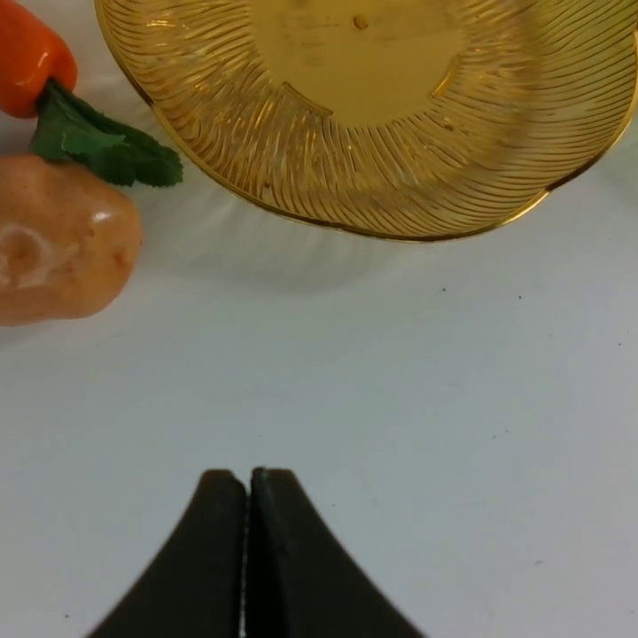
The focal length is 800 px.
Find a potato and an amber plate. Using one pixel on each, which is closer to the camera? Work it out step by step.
Potato: pixel (17, 231), depth ≈ 29.1 cm
Amber plate: pixel (394, 118), depth ≈ 38.0 cm
Compare the depths: 29.1 < 38.0
Answer: potato
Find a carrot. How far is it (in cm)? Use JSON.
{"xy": [4, 47], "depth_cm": 33.4}
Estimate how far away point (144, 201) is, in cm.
36.1
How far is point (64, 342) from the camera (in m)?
0.344
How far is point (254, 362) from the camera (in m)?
0.350
